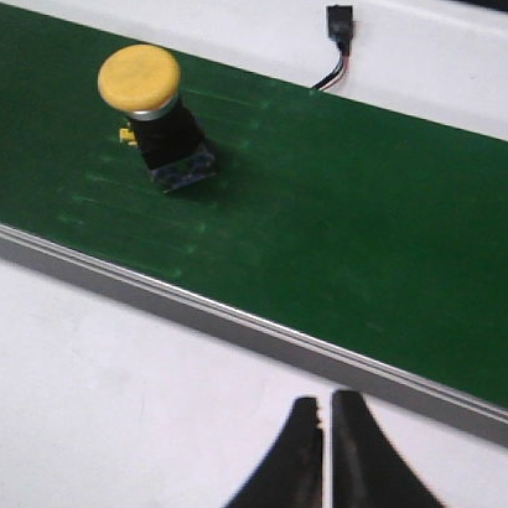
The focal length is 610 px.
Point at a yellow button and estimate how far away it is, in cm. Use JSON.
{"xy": [140, 74], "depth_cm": 27.6}
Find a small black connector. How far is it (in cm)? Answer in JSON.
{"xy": [338, 15], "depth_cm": 46.8}
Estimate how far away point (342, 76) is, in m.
0.456
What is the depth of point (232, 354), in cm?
37.3
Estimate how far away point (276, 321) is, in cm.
30.7
